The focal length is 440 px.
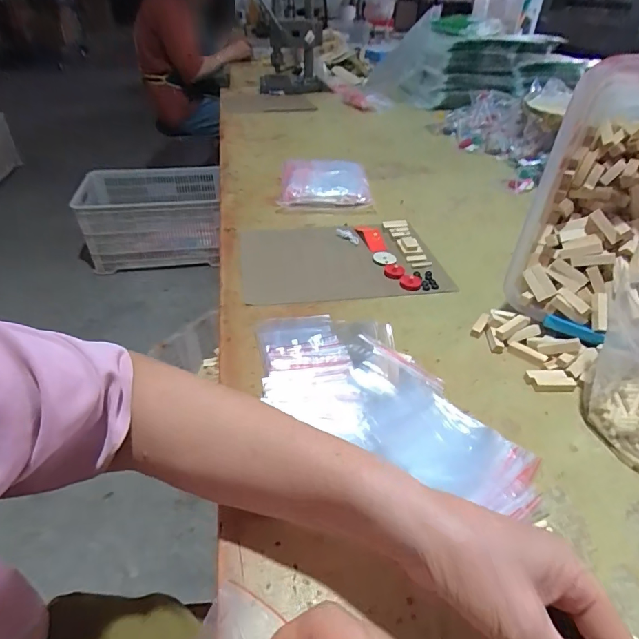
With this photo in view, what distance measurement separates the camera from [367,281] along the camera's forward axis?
61.2 cm

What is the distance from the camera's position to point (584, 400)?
0.435m

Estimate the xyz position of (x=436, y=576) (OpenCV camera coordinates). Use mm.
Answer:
(59, 131, 223)

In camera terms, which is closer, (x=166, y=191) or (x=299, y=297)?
(x=299, y=297)

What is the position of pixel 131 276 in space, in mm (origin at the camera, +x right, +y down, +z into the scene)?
(-903, -206, 2100)

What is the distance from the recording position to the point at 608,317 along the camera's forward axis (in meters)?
0.467

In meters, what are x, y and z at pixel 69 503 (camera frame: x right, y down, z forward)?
(-0.655, 0.482, 1.145)

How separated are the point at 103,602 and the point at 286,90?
203.4cm

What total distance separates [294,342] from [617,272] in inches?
14.05

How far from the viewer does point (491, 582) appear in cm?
21.6

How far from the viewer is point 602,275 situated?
487 mm

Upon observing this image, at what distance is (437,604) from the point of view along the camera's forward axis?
289 millimetres

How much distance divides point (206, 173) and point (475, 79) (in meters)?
1.484

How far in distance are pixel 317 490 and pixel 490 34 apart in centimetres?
194.3

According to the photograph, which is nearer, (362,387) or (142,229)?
(362,387)

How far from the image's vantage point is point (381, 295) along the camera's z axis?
59.6 cm

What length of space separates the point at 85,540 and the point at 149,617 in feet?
2.711

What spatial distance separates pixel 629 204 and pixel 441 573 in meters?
0.468

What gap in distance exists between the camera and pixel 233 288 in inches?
23.55

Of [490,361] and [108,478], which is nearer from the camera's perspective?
[490,361]

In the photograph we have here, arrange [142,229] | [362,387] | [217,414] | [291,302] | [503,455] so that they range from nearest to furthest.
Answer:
[217,414]
[503,455]
[362,387]
[291,302]
[142,229]

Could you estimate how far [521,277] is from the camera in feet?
1.708

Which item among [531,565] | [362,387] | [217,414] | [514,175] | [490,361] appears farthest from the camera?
[514,175]
